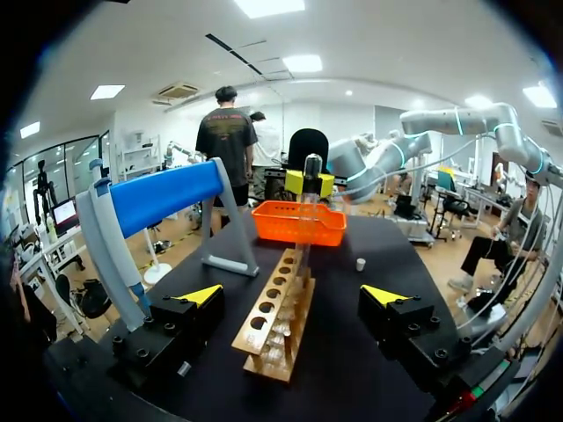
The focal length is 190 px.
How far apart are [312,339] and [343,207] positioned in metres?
2.93

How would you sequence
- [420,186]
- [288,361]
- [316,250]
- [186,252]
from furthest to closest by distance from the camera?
[420,186] → [186,252] → [316,250] → [288,361]

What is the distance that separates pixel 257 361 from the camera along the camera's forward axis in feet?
0.66

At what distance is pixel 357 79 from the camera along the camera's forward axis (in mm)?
2750

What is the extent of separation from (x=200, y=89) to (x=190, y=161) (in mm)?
2113

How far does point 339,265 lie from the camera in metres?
0.47

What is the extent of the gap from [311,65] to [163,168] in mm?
4055

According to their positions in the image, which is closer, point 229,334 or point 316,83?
point 229,334

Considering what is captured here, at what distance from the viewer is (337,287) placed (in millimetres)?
388

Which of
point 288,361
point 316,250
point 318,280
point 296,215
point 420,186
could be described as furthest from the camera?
point 420,186

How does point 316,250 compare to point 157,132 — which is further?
point 157,132

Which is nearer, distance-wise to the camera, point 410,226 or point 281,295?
point 281,295

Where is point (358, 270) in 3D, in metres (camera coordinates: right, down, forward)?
(0.173, 0.128, 0.443)

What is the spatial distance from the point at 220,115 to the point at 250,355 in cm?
139.9

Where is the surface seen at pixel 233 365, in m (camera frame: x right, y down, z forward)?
(-0.087, 0.221, 0.211)

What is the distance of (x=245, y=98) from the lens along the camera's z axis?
13.107 feet

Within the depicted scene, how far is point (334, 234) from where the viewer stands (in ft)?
1.76

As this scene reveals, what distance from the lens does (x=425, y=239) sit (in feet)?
6.20

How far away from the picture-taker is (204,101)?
3.61m

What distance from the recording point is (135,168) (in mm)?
3134

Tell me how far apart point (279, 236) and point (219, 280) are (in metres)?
0.24

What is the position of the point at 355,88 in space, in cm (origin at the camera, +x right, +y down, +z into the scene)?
(141.2, -286.2, 313.1)

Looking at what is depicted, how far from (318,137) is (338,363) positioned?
368 mm
